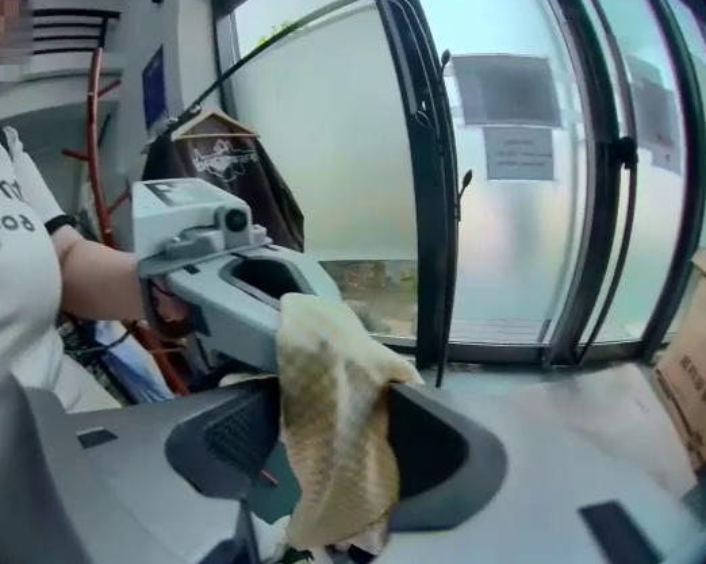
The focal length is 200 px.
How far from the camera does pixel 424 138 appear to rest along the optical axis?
0.669m

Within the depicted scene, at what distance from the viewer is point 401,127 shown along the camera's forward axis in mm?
728

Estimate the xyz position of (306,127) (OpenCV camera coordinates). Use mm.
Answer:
(-214, -750, 836)

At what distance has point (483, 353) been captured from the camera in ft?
3.359

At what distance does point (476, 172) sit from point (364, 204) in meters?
0.506

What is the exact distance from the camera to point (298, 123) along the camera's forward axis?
834 mm

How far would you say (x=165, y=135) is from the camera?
41.8 centimetres

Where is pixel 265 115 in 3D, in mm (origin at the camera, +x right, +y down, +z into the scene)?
(-447, -889, 849)

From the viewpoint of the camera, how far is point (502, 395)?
852mm

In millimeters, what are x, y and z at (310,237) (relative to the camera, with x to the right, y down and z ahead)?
(-236, -249, 1108)

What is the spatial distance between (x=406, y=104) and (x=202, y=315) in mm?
904

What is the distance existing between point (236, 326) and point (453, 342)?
119.8 cm

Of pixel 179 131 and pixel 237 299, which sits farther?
pixel 179 131

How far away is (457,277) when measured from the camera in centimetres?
92.9

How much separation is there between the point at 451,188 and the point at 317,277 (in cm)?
43.0

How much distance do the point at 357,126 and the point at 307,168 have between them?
317mm

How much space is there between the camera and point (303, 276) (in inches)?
5.50

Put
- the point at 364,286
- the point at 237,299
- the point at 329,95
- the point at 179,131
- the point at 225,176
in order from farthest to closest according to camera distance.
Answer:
1. the point at 364,286
2. the point at 329,95
3. the point at 225,176
4. the point at 179,131
5. the point at 237,299

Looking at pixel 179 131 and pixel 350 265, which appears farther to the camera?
pixel 350 265

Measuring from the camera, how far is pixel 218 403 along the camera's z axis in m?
0.065

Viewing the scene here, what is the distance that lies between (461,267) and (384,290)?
411 millimetres

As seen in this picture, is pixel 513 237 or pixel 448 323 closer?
pixel 448 323

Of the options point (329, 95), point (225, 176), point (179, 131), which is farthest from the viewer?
point (329, 95)
